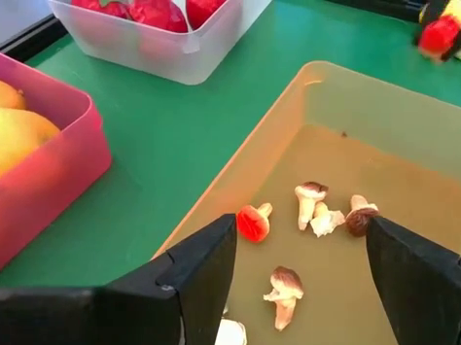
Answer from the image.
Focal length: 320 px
In this photo, the way the red fruit at column 170, row 19 must go, left or right, to reach the pink tray at column 8, row 214 is left.
Pushing the red fruit at column 170, row 19 to the pink tray at column 8, row 214 moves it, in depth from the camera, closer
the on-screen vertical direction for getting the pink tray at column 8, row 214 to the red fruit at column 170, row 19 is up
